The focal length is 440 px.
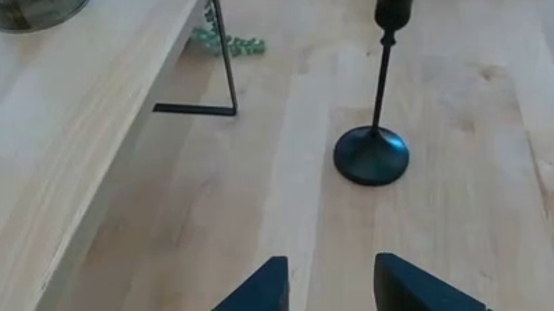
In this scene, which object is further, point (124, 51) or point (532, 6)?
point (532, 6)

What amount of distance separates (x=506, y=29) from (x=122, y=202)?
0.480 meters

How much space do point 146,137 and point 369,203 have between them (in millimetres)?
235

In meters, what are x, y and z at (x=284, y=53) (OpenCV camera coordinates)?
(0.009, -0.119, 0.536)

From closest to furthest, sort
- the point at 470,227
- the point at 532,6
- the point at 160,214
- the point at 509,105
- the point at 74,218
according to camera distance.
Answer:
1. the point at 74,218
2. the point at 470,227
3. the point at 160,214
4. the point at 509,105
5. the point at 532,6

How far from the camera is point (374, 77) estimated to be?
0.495m

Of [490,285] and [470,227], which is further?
[470,227]

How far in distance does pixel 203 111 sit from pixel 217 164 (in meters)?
0.076

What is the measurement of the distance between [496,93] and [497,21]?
138 mm

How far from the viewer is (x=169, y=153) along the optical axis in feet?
1.445

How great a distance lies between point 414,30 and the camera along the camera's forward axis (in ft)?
1.802

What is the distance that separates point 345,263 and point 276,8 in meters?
0.384

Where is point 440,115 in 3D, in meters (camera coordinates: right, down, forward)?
(0.165, -0.040, 0.448)

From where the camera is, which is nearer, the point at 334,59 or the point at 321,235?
the point at 321,235

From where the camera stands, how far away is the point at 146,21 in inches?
12.75

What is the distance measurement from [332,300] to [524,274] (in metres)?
0.149

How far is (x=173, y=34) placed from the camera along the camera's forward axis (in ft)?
1.018

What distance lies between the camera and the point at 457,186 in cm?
38.7

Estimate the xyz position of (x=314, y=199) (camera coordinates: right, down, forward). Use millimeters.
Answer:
(33, 40, 389)

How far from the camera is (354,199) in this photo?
0.386 meters

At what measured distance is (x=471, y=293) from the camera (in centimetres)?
31.9

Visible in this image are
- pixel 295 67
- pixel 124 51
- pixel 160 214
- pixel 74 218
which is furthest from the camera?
pixel 295 67

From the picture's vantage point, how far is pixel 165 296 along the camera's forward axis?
33.7 centimetres
